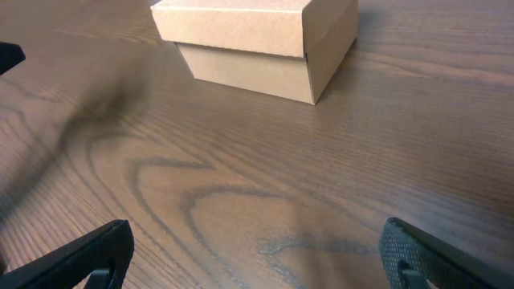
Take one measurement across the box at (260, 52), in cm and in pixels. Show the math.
Actual size: about 21.2 cm
Opposite edges: (181, 52), (346, 52)
Size in pixels = 346 - 181 = 165 px
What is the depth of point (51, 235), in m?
0.284
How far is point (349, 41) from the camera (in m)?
0.322
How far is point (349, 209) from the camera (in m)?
0.210
